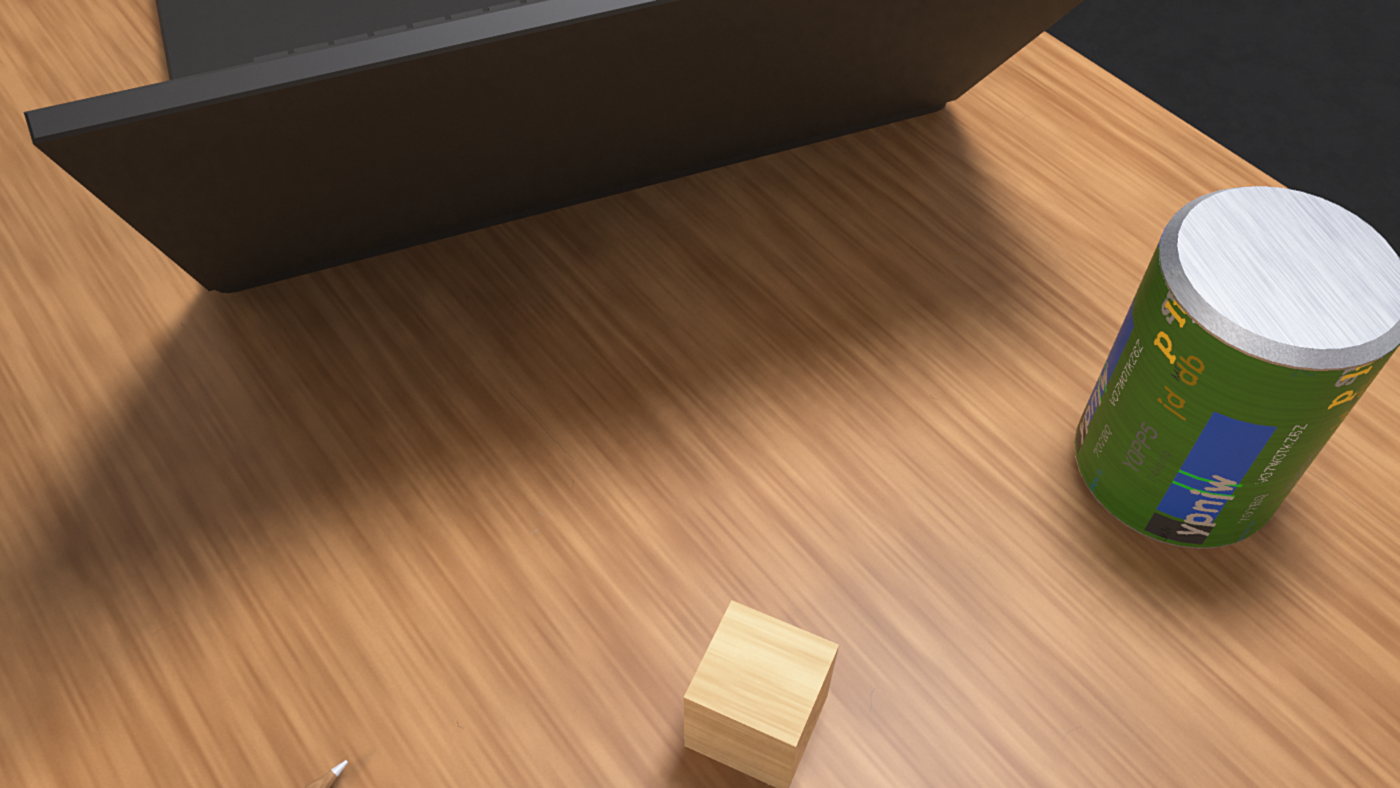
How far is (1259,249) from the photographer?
1.181 feet

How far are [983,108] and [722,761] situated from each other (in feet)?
1.11

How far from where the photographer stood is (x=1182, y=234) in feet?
1.19

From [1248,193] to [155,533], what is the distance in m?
0.39

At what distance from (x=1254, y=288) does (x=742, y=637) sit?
0.18 metres

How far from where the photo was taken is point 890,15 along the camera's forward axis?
0.39 m

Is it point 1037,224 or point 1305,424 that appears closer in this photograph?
point 1305,424

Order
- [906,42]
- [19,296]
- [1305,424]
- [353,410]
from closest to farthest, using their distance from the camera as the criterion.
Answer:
[1305,424] → [906,42] → [353,410] → [19,296]

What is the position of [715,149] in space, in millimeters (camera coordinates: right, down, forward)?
(7, -104, 509)

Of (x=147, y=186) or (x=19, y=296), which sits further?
(x=19, y=296)

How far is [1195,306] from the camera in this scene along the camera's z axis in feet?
1.15

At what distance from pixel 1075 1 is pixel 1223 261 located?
139 mm

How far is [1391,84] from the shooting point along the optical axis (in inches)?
77.82

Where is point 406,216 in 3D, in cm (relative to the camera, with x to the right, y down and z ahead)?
(-11.3, -6.8, 46.1)

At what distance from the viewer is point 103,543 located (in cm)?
42.3

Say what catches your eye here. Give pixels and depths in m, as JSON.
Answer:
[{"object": "can", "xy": [1237, 363], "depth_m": 0.346}]

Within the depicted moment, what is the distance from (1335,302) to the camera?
1.140ft

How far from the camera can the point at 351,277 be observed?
500mm
